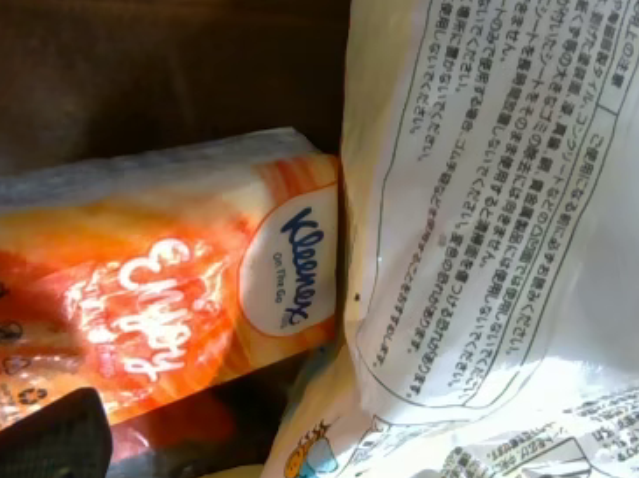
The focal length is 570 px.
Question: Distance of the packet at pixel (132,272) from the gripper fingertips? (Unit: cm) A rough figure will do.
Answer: 5

